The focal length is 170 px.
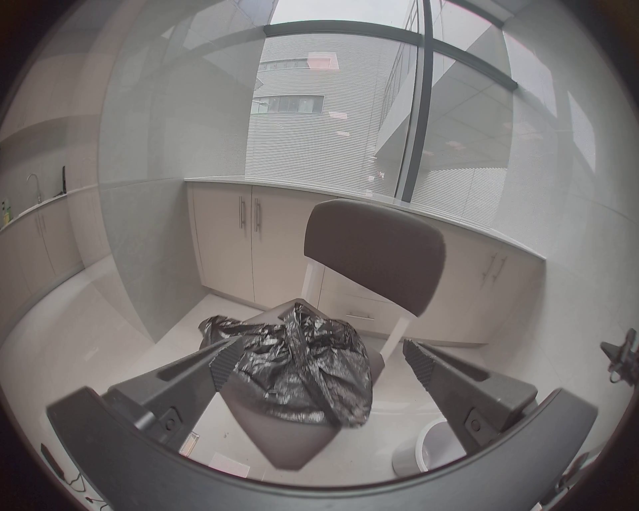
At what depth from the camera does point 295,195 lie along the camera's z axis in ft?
2.234

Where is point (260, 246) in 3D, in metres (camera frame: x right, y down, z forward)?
(-0.282, -0.050, 0.810)

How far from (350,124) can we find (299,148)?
37.1 centimetres

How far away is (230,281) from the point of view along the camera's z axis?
3.120 feet

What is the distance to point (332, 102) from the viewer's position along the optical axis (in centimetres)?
88.5

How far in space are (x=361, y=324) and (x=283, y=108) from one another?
1486 mm

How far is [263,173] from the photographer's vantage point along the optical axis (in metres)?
1.179

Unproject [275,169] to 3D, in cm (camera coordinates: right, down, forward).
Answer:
(-31.9, -63.3, 115.1)

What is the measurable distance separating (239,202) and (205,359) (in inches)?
31.21

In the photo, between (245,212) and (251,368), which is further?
(245,212)

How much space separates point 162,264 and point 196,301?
1.288 ft

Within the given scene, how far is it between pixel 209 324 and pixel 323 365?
0.285 metres

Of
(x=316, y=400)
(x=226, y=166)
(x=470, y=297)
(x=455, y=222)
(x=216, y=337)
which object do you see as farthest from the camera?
(x=226, y=166)

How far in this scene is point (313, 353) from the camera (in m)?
0.359

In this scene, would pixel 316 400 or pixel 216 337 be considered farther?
pixel 216 337

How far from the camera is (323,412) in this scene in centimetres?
26.5

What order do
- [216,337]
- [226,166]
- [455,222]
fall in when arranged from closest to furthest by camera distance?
[216,337] → [455,222] → [226,166]

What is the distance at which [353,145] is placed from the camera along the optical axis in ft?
3.222

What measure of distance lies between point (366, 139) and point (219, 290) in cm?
134.8

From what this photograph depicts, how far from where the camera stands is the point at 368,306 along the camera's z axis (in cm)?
84.8

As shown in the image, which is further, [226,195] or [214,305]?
[214,305]

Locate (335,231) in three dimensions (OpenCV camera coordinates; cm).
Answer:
(4.5, -6.9, 46.8)

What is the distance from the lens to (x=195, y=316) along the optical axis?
0.915m
